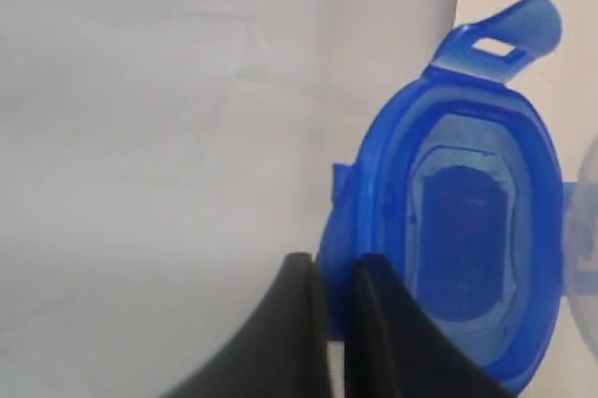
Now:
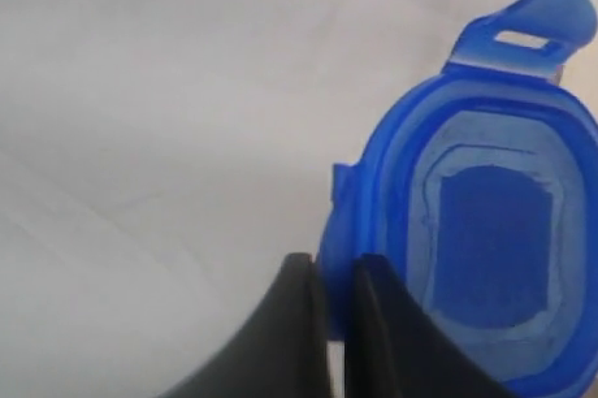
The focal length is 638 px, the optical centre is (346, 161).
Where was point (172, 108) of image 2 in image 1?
[59, 218]
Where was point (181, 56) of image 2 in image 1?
[66, 164]
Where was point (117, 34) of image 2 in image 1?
out of view
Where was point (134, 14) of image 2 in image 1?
[13, 128]
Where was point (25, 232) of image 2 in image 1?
out of view
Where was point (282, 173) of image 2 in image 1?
[181, 271]
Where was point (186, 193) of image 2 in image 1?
[79, 304]
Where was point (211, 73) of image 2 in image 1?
[99, 178]
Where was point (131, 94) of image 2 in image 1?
[14, 208]
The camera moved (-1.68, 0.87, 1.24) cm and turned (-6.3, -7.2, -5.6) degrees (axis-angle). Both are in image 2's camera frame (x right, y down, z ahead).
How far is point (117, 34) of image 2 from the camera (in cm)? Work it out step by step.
In image 1: out of view, so can't triangulate
Depth ≈ 40.4 cm
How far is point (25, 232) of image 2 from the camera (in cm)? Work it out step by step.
In image 1: out of view, so can't triangulate
Depth ≈ 39.3 cm
